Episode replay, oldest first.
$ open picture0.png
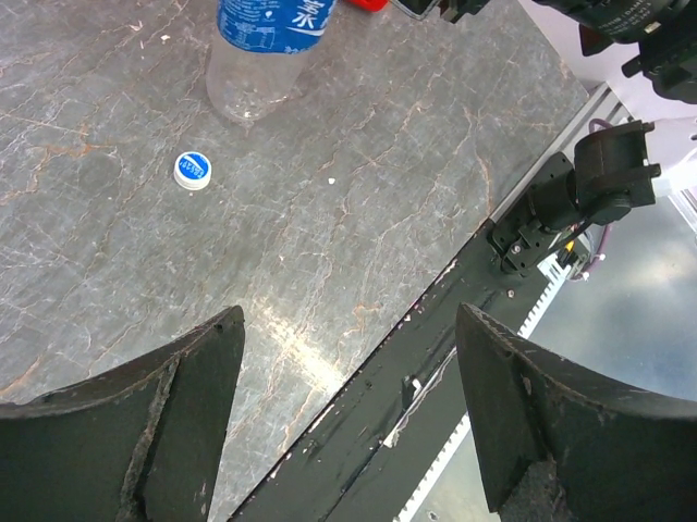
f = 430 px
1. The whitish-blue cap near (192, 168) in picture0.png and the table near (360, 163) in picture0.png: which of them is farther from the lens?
the table
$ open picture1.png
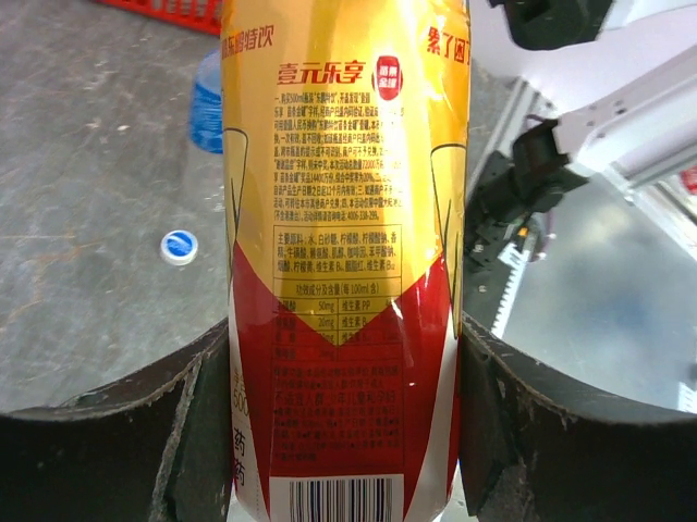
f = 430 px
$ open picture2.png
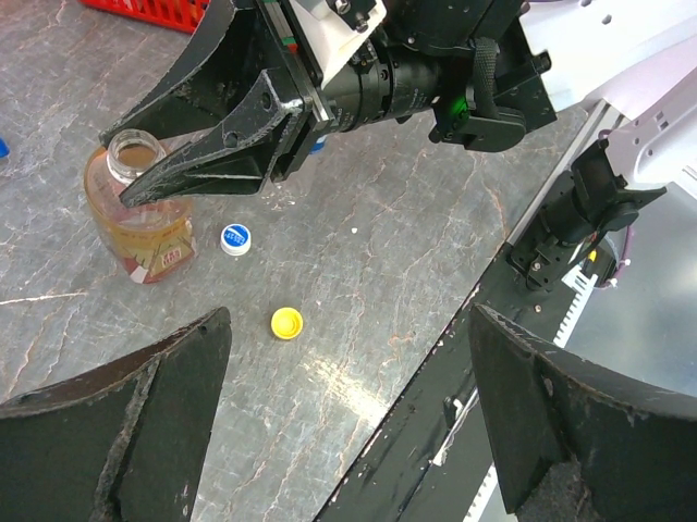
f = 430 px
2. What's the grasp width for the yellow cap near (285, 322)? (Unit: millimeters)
31 mm
